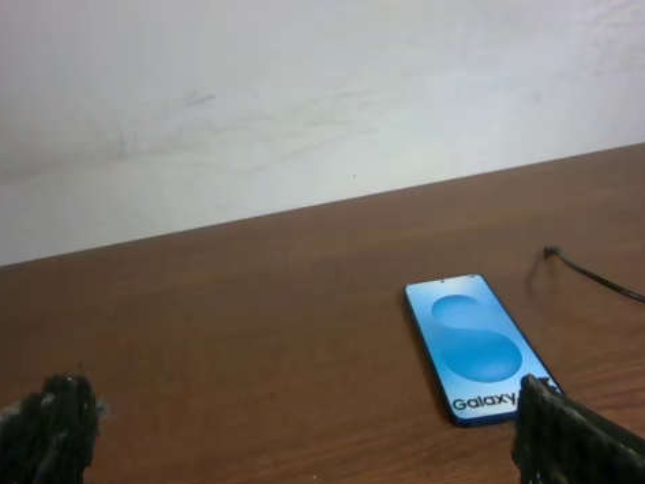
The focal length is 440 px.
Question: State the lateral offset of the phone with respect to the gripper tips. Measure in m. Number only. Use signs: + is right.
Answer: 0.125

